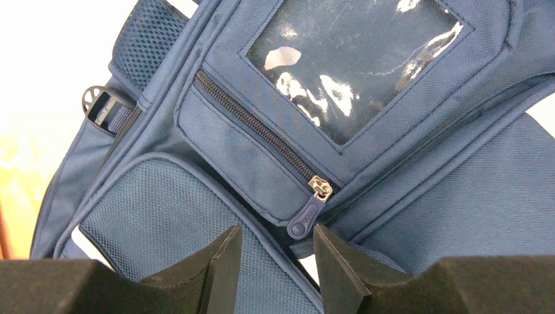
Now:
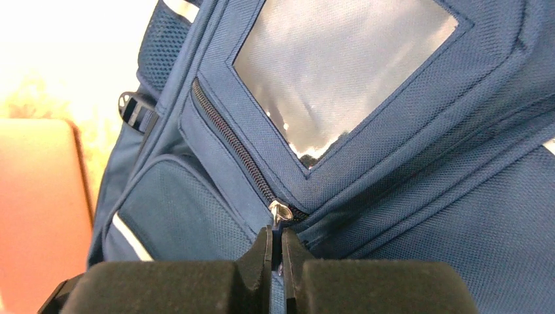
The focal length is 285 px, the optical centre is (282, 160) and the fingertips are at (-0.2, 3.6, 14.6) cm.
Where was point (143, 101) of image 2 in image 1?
[118, 96]
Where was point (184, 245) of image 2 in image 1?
[168, 256]
